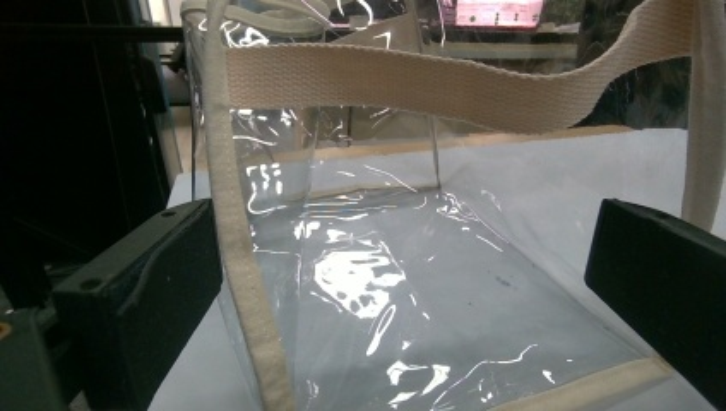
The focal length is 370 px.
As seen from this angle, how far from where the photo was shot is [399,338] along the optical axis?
21.7 cm

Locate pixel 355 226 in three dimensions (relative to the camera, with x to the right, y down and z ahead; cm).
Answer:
(-0.7, 1.8, 32.8)

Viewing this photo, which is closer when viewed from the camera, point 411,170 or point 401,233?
point 401,233

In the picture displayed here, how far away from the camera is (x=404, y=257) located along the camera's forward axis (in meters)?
0.289

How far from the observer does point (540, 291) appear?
255 millimetres

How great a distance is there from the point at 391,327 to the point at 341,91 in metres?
0.156

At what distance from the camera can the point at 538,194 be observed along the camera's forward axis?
40.2cm

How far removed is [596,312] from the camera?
239 mm

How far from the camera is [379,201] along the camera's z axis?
1.222ft

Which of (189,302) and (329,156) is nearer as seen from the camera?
(189,302)

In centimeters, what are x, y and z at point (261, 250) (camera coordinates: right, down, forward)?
(-8.1, 3.6, 29.4)

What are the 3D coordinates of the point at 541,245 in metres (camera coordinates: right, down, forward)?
(0.150, 0.033, 0.310)

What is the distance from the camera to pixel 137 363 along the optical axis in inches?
2.39

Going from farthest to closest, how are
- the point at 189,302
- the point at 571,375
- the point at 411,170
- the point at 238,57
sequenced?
1. the point at 411,170
2. the point at 571,375
3. the point at 238,57
4. the point at 189,302

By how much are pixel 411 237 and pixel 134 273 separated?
26.6 cm

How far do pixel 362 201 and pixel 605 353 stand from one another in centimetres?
23.1

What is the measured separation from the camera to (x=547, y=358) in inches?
8.04

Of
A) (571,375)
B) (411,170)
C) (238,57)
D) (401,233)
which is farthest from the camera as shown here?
(411,170)

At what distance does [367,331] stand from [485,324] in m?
0.072

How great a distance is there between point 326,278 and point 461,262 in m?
0.103

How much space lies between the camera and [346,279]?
26.5cm

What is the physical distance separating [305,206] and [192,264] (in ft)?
0.915
